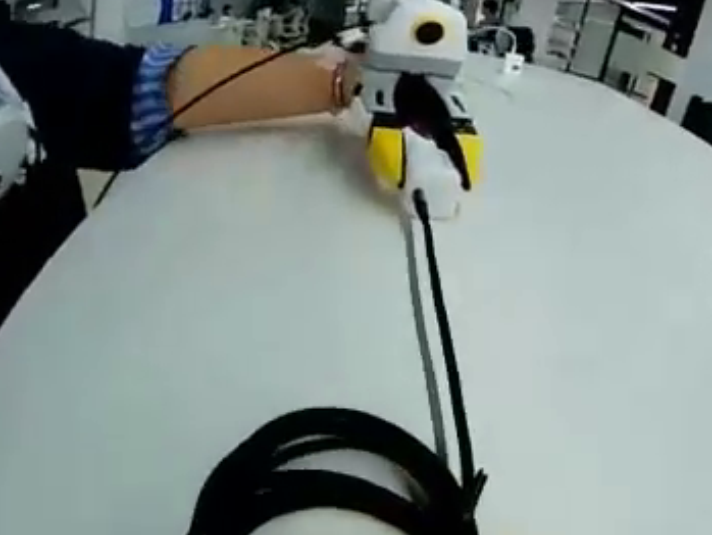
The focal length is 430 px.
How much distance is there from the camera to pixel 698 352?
189 millimetres

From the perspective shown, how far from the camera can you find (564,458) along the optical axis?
0.453 feet

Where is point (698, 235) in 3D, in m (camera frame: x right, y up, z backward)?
(0.333, 0.051, -0.332)

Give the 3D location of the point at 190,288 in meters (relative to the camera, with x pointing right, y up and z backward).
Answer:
(-0.090, -0.008, -0.223)

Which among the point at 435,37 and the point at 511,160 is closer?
the point at 435,37

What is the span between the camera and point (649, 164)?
1.721ft

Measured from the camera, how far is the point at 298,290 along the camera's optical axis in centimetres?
22.0

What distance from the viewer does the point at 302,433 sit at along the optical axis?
14.5 centimetres

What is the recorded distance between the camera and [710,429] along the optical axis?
0.14 meters

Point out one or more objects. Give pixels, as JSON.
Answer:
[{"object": "black cable", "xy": [455, 384]}]

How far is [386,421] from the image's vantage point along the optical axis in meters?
0.15

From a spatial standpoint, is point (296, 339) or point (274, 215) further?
point (274, 215)

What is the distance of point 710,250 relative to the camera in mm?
309

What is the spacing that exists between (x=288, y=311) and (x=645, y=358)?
18.6cm

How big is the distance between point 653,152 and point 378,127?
0.59 meters

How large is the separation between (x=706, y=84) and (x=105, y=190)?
3.55m

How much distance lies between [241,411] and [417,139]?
8.65 inches

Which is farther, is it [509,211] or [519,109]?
[519,109]
